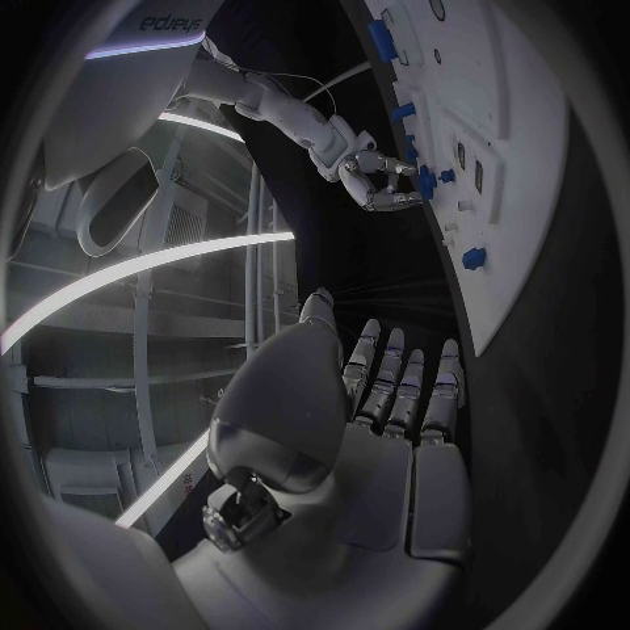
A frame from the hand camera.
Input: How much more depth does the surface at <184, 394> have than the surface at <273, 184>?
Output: 0.53 metres
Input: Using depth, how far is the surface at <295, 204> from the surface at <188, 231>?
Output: 1.66 metres
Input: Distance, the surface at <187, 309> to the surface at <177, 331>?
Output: 0.40 metres
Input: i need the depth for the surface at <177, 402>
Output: 1.91 metres
